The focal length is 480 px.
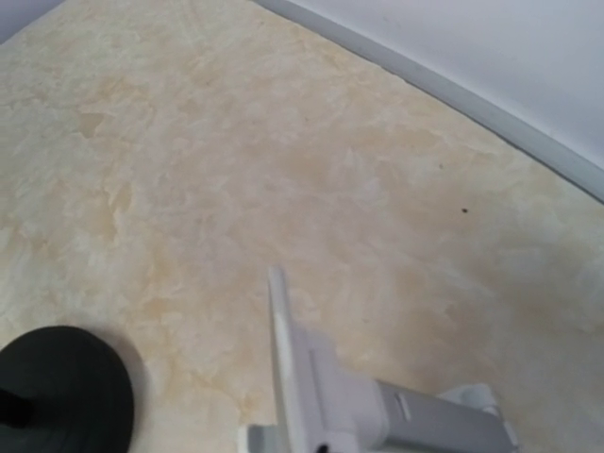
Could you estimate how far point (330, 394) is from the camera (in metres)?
0.10

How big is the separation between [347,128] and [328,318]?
5.15 inches

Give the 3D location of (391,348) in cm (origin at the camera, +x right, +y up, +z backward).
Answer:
(4.4, -5.7, -21.9)

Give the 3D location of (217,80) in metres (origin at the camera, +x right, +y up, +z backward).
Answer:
(-0.064, 0.117, -0.375)

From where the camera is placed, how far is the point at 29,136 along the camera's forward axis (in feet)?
1.35

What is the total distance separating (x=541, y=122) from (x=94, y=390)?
0.30m

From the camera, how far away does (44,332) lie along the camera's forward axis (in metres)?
0.26

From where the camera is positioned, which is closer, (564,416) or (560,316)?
(564,416)

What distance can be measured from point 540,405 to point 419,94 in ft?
0.68

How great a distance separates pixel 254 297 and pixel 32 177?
0.24 m

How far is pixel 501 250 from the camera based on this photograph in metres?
0.23

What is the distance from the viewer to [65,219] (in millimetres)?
329

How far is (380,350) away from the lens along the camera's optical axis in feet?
0.72

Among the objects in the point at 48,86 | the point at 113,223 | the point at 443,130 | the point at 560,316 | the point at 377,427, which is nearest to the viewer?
the point at 377,427

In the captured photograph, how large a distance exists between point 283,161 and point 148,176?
3.95 inches

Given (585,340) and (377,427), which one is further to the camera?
(585,340)

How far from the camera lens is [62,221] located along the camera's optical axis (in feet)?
1.08

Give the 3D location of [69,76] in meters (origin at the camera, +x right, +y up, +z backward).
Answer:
(-0.233, 0.153, -0.453)

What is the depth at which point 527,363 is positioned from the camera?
0.20 metres

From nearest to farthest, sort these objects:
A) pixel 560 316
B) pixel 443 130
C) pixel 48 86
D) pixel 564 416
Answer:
pixel 564 416 → pixel 560 316 → pixel 443 130 → pixel 48 86

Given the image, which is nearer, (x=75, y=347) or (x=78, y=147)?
(x=75, y=347)

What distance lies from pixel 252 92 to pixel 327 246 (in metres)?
0.15

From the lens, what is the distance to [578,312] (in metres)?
0.20
